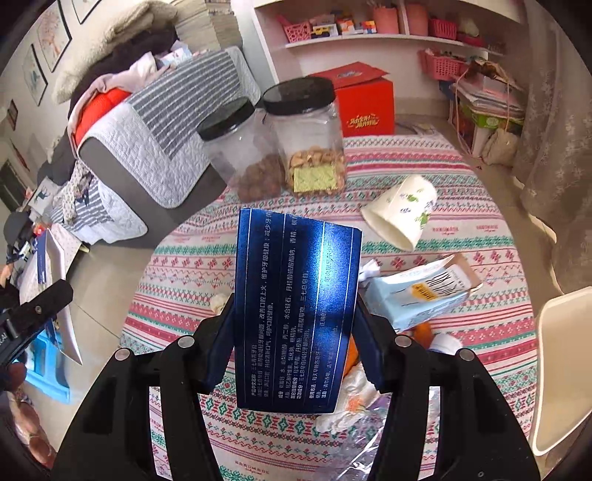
How far does the point at 346,296 lie from the point of view of this shot in centimetres? Just the number.
11
please estimate depth for the point at 145,306
[centimetres] Just the number.
31
Where along the depth axis is the point at 248,314, counting from the camera in centimetres? Just the number.
10
Compute the norm of the vector from the point at 296,284 to the point at 248,314. [centimetres] Just the number.
3
what is distance between the point at 364,286 and the point at 346,296
[centimetres] Just the number.
11
Estimate depth: the point at 296,284. [centimetres] Just the number.
10
Tell me how far into the scene the point at 373,172 sits, measured from the camera. [centimetres] Just the number.
35
